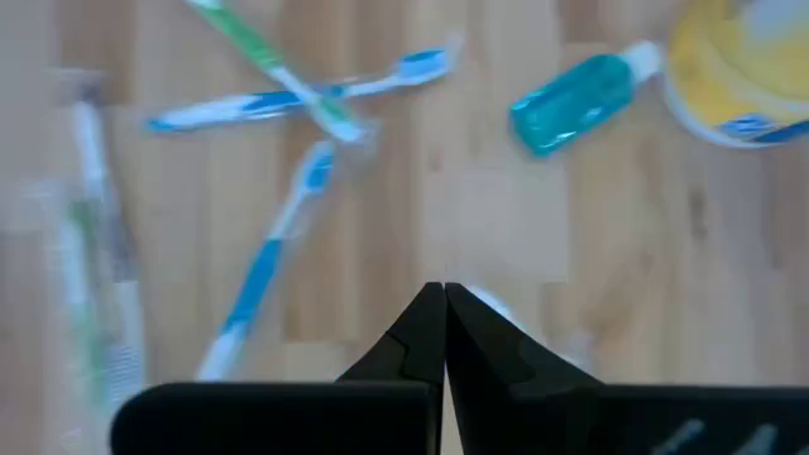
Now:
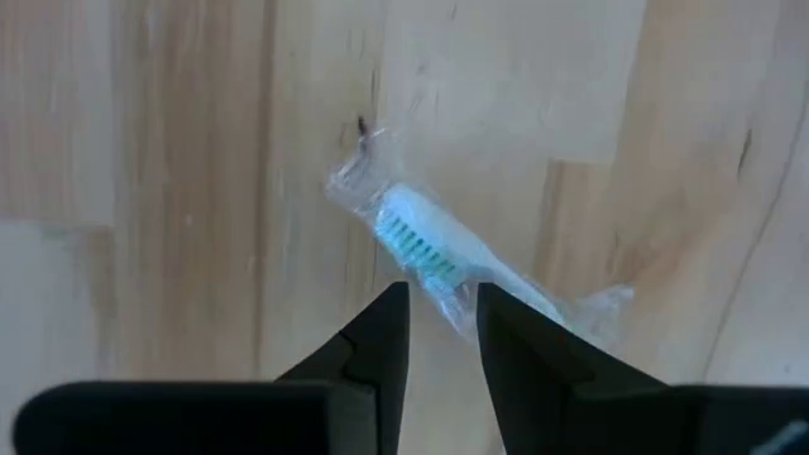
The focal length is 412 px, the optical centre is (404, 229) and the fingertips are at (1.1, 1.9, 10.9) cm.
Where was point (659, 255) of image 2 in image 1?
[613, 321]
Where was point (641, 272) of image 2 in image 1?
[603, 330]
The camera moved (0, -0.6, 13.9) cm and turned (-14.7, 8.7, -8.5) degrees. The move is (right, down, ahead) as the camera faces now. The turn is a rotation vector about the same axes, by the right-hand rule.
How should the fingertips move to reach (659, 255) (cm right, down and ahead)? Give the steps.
In image 1: (613, 321)
Lens distortion: small
With the camera's turn undone = (613, 321) rotated by (14.7, -8.7, 8.5) degrees = (528, 235)
Disparity in x = 528 - 659 = -131 px
Pixels from centre = 528 - 404 = 124 px
Depth = (focal length * move right - pixels from centre * move ahead) / disparity = (412 * 0 - 124 * 13.9) / (-131) = (0 - 1723.6) / (-131) = -1723.6 / (-131) = 13.2 cm
Right of the camera = (x - centre x) * depth / focal length = (659 - 404) * 13.2 / 412 = 8.2 cm
Down from the camera = (y - centre y) * depth / focal length = (255 - 229) * 13.2 / 412 = 0.8 cm
From the fingertips = (right, down, depth) - fingertips = (8.2, 0.8, 13.2) - (1.1, 1.9, 10.9) = (7.1, -1.1, 2.3) cm
Between the fingers? no
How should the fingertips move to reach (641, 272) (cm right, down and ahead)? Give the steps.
In image 1: (603, 330)
Lens distortion: small
With the camera's turn undone = (603, 330) rotated by (14.7, -8.7, 8.5) degrees = (517, 241)
Disparity in x = 517 - 641 = -124 px
Pixels from centre = 517 - 404 = 113 px
Depth = (focal length * move right - pixels from centre * move ahead) / disparity = (412 * 0 - 113 * 13.9) / (-124) = (0 - 1570.7) / (-124) = -1570.7 / (-124) = 12.7 cm
Right of the camera = (x - centre x) * depth / focal length = (641 - 404) * 12.7 / 412 = 7.3 cm
Down from the camera = (y - centre y) * depth / focal length = (272 - 229) * 12.7 / 412 = 1.3 cm
From the fingertips = (right, down, depth) - fingertips = (7.3, 1.3, 12.7) - (1.1, 1.9, 10.9) = (6.2, -0.6, 1.8) cm
Between the fingers? no
